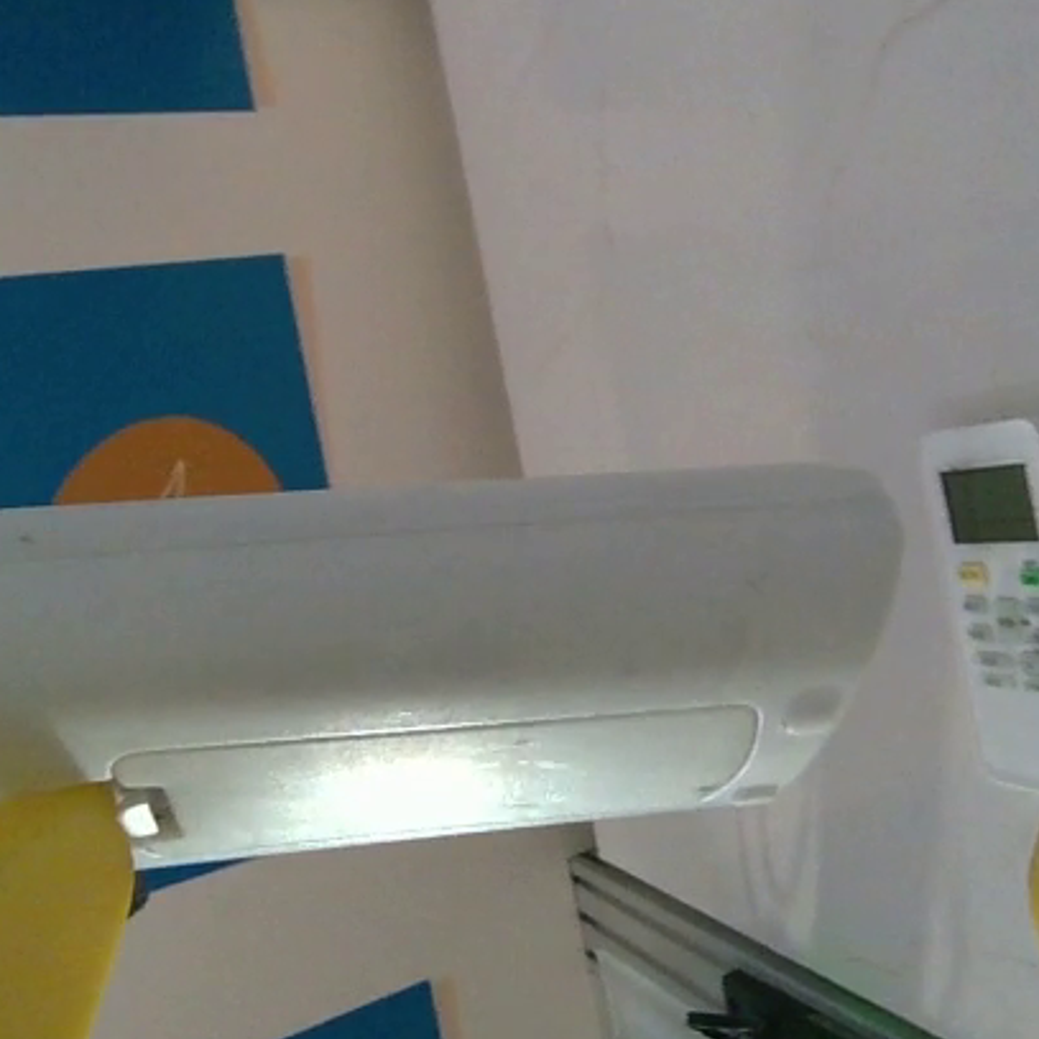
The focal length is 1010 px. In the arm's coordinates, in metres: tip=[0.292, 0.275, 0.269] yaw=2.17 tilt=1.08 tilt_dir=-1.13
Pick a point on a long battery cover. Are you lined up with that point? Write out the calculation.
Long battery cover: at (435, 777)
Going straight down, the gripper lands at: (688, 796)
Error right in the image: about -0.009 m
Error up in the image: about 0.005 m
Image right, in the arm's axes = (cos(yaw), sin(yaw)) = (cos(2.17), sin(2.17)) = (-0.564, 0.826)
Image up, in the arm's axes = (-sin(yaw), cos(yaw)) = (-0.826, -0.564)
Move = error right * image right + error up * image up = -0.009 * (-0.564, 0.826) + 0.005 * (-0.826, -0.564) = (0.001, -0.010) m
New position = tip + move = (0.292, 0.275) + (0.001, -0.010) = (0.293, 0.265) m
Distance to move = sqrt(0.001^2 + (-0.010)^2) = 0.010 m
Lined up (within 0.02 m)? 0.010 < 0.02, so yes
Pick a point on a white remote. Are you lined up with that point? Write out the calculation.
White remote: at (1027, 603)
Going straight down, the gripper lands at: (688, 796)
Error right in the image: about -0.130 m, after correcting for the viewing angle (in raw pixels, the point is right of the landing spot)
Error up in the image: about -0.088 m, after correcting for the viewing angle (in raw pixels, the point is above the landing spot)
Image right, in the arm's axes = (cos(yaw), sin(yaw)) = (cos(2.17), sin(2.17)) = (-0.564, 0.826)
Image up, in the arm's axes = (-sin(yaw), cos(yaw)) = (-0.826, -0.564)
Move = error right * image right + error up * image up = -0.130 * (-0.564, 0.826) + (-0.088) * (-0.826, -0.564) = (0.146, -0.058) m
New position = tip + move = (0.292, 0.275) + (0.146, -0.058) = (0.438, 0.217) m
Distance to move = sqrt(0.146^2 + (-0.058)^2) = 0.157 m
Lined up (within 0.02 m)? 0.157 >= 0.02, so no
